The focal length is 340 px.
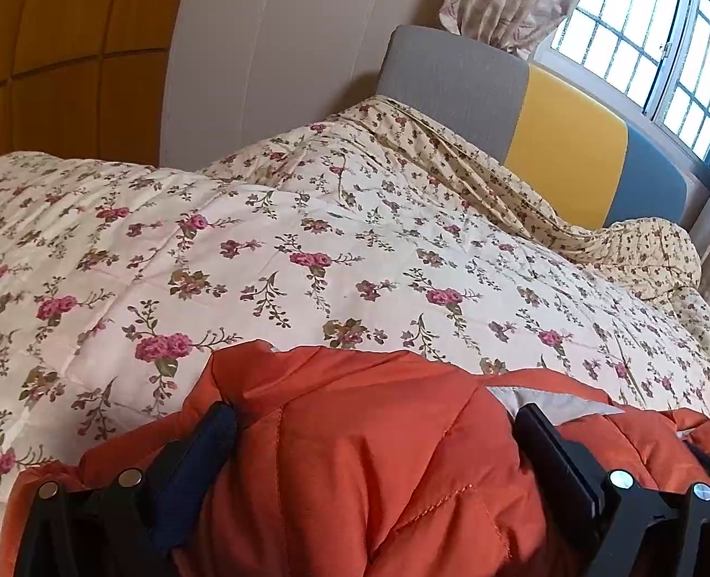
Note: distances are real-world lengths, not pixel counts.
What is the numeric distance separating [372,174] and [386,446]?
1.690 feet

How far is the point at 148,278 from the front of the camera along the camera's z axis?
193 millimetres

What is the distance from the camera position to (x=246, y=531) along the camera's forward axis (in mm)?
68

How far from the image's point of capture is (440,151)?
0.81 meters

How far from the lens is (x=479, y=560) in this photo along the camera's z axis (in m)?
0.06

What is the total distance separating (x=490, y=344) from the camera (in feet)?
0.76

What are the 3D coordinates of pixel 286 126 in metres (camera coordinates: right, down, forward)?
(-0.275, -0.638, 1.217)

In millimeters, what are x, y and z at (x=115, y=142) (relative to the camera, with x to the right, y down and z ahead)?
(-953, -595, 1015)

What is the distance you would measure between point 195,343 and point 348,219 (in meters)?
0.21

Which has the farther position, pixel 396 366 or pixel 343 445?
pixel 396 366

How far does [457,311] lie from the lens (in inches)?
9.81

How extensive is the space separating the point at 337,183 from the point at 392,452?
0.43 metres

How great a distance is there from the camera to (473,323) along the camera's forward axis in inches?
9.63

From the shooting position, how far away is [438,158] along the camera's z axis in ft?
2.66

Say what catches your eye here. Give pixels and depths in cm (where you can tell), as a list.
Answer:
- puffy orange jacket [376,524]: 6.9 cm
- barred window [668,49]
- floral quilt [265,253]: 24.3 cm

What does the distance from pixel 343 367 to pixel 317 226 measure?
7.79 inches

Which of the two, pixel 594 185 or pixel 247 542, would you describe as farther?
pixel 594 185

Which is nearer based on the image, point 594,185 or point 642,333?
point 642,333
